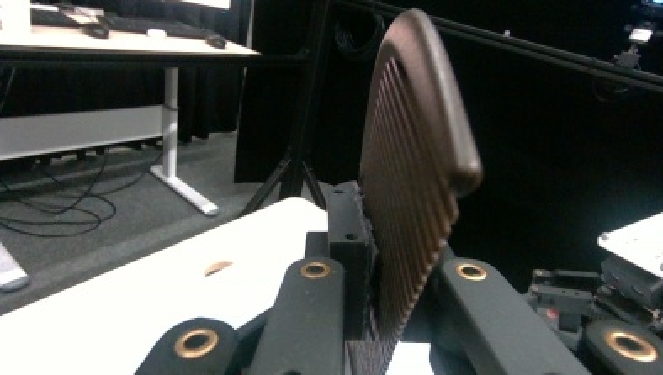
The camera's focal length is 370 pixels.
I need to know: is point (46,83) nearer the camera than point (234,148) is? Yes.
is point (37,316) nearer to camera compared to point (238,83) Yes.
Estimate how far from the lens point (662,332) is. 27.4 centimeters.
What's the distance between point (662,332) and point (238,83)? 232.7 centimeters.
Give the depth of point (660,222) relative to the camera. 29.1 centimeters.
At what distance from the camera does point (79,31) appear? 108.4 centimeters.
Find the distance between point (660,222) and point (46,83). 176.3 centimeters.
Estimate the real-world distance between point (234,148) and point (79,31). 125.4 centimeters.
